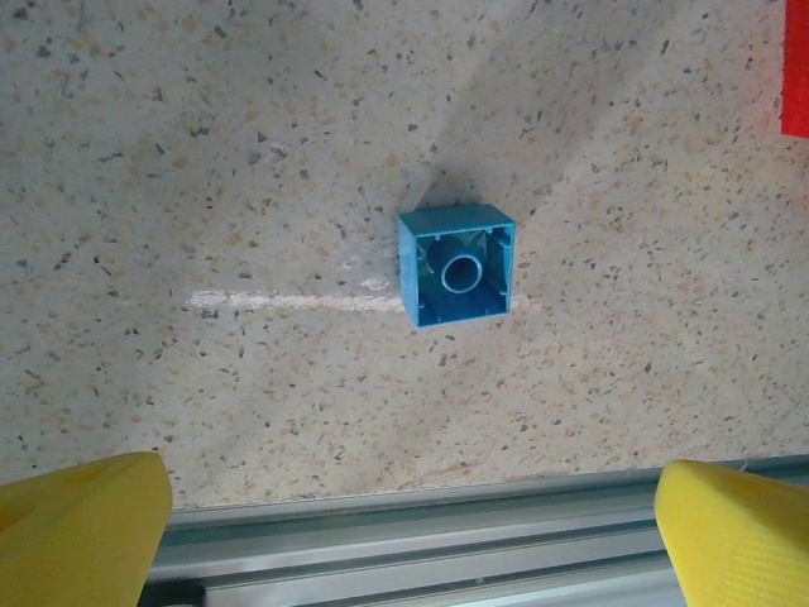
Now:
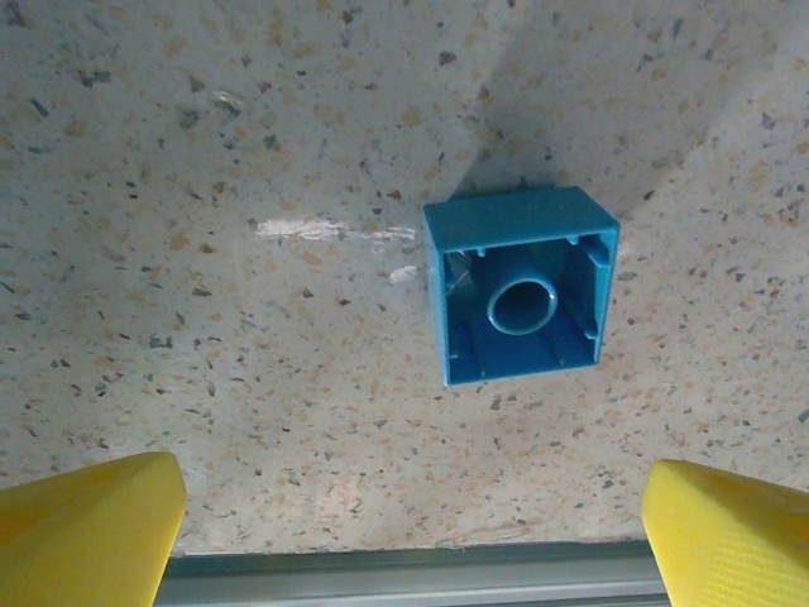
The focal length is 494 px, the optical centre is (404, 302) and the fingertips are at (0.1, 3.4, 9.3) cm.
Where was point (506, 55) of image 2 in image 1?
[446, 126]
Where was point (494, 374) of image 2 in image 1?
[446, 320]
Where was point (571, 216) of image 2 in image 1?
[488, 218]
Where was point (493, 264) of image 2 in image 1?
[442, 251]
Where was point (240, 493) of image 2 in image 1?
[251, 444]
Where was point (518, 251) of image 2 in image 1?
[457, 242]
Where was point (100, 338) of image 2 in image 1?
[166, 310]
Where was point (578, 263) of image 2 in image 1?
[493, 252]
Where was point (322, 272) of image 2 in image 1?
[329, 261]
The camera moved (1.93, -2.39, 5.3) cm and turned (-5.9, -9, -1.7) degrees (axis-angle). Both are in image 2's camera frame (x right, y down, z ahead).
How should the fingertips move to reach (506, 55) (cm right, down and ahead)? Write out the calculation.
Match in image 1: (446, 126)
Lens distortion: small
With the camera's turn undone = (446, 126) rotated by (5.9, 9, 1.7) degrees = (536, 63)
Shift in x = 536 - 506 = 30 px
Pixels from centre = 536 - 404 = 132 px
Depth = (focal length * move right - pixels from centre * move ahead) / shift = (494 * 1.93 - 132 * 5.3) / 30 = (953.42 - 699.6) / 30 = 253.82 / 30 = 8.5 cm
Right of the camera = (x - centre x) * depth / focal length = (506 - 404) * 8.5 / 494 = 1.8 cm
Down from the camera = (y - centre y) * depth / focal length = (55 - 302) * 8.5 / 494 = -4.2 cm
From the fingertips = (right, down, depth) - fingertips = (1.8, -4.2, 8.5) - (0.1, 3.4, 9.3) = (1.7, -7.6, -0.8) cm
Between the fingers? no
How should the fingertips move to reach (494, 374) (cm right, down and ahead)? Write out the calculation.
Match in image 1: (446, 320)
Lens distortion: small
With the camera's turn undone = (446, 320) rotated by (5.9, 9, 1.7) degrees = (526, 271)
Shift in y = 271 - 374 = -103 px
Pixels from centre = 271 - 302 = -31 px
Depth = (focal length * move down - pixels from centre * move ahead) / shift = (494 * (-2.39) - (-31) * 5.3) / (-103) = (-1180.66 - (-164.3)) / (-103) = -1016.36 / (-103) = 9.9 cm
Right of the camera = (x - centre x) * depth / focal length = (494 - 404) * 9.9 / 494 = 1.8 cm
Down from the camera = (y - centre y) * depth / focal length = (374 - 302) * 9.9 / 494 = 1.4 cm
From the fingertips = (right, down, depth) - fingertips = (1.8, 1.4, 9.9) - (0.1, 3.4, 9.3) = (1.7, -2.0, 0.6) cm
Between the fingers? maybe
